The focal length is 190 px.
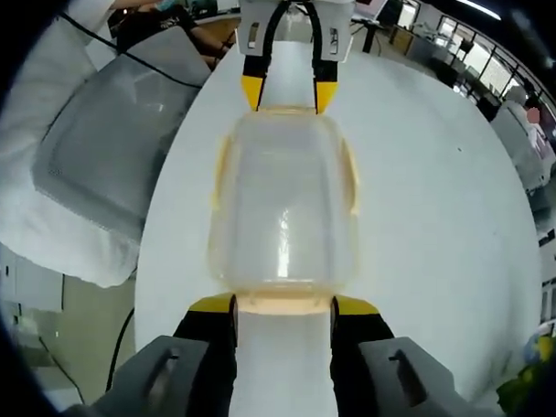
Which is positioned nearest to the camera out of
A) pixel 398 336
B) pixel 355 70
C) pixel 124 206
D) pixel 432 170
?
pixel 398 336

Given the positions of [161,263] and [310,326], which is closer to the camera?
[310,326]

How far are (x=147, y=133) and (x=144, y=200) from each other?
0.12 metres

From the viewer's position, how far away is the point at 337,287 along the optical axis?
17.7cm

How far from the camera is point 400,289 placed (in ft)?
0.57

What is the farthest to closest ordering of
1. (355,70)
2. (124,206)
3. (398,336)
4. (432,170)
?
(355,70)
(432,170)
(124,206)
(398,336)

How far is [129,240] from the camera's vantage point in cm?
18.6

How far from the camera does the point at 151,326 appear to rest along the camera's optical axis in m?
0.15

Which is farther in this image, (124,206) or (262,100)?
(262,100)

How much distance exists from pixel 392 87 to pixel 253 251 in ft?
1.73

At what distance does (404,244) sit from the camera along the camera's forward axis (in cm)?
19.7

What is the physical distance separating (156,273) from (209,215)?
0.311 feet

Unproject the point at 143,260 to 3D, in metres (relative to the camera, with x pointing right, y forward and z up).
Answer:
(-0.162, 0.185, -0.061)

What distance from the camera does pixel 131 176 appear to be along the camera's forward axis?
0.21 metres

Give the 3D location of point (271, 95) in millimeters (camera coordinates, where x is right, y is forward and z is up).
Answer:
(-13, 313, 208)

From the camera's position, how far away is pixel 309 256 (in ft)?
0.62

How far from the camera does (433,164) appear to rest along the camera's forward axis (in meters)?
0.26

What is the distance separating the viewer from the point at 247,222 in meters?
0.20

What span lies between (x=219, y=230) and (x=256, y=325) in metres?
0.10

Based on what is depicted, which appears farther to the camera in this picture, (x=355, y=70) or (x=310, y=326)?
(x=355, y=70)

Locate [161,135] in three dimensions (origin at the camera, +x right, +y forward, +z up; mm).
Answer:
(-205, 278, 128)

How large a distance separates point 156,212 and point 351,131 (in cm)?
30.6

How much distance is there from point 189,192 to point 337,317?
0.21 meters
